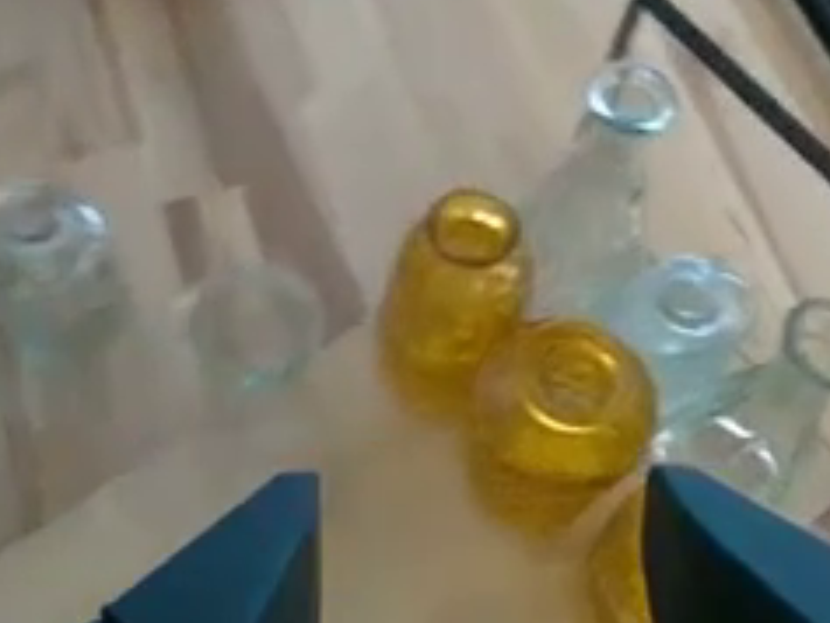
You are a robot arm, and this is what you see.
measured depth of the amber vase at [453, 302]: 44.5 centimeters
required jaw opening for the amber vase at [453, 302]: 5.2 centimeters
